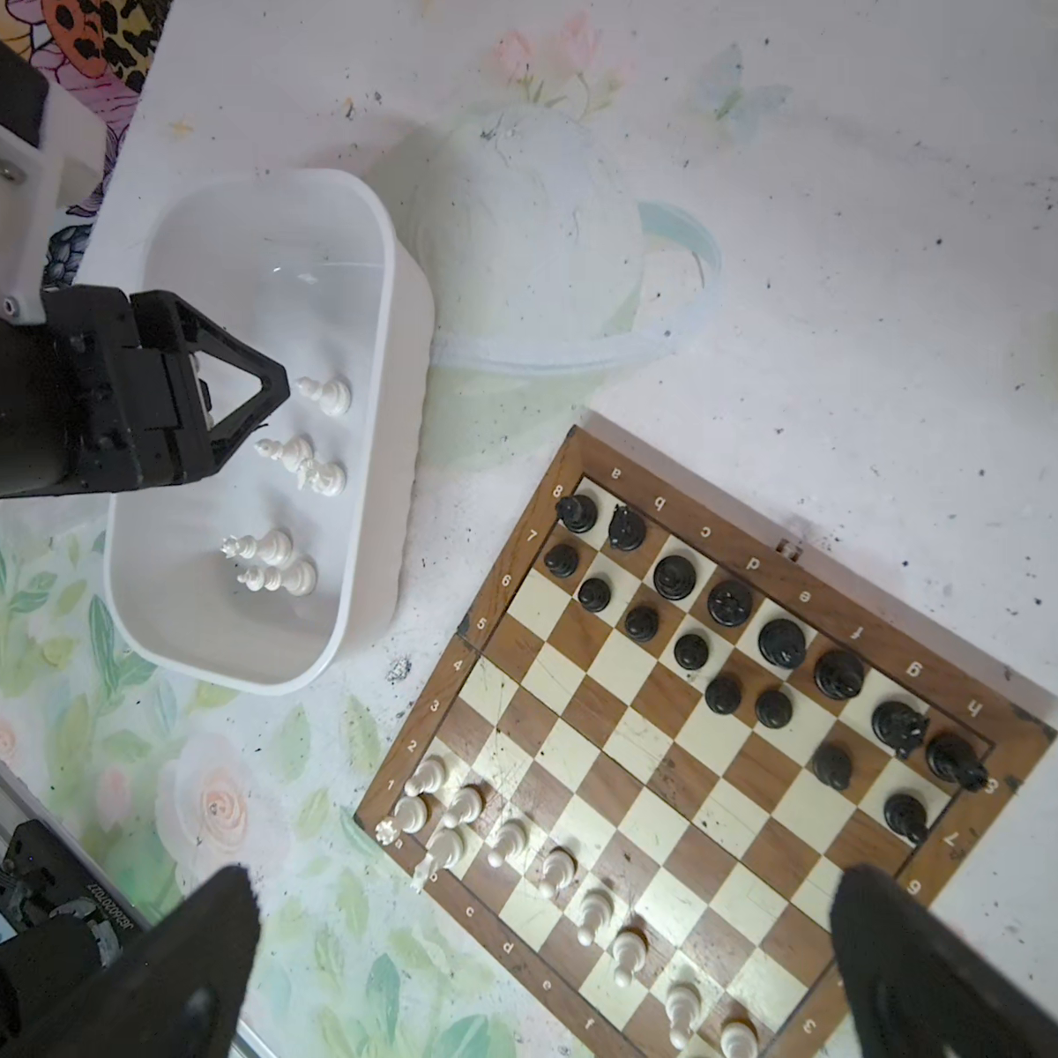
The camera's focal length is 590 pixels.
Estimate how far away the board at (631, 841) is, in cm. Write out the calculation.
Actual span ~ 23.8 cm
Edges: (528, 988), (818, 577)
Apparent span = sqrt((818 - 528)**2 + (988 - 577)**2) = 503 px
Depth = focal length * actual span / apparent span = 590 * 23.8 / 503 = 27.9 cm
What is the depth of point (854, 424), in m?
0.27
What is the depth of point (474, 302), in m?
0.34
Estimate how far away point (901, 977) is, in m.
0.08
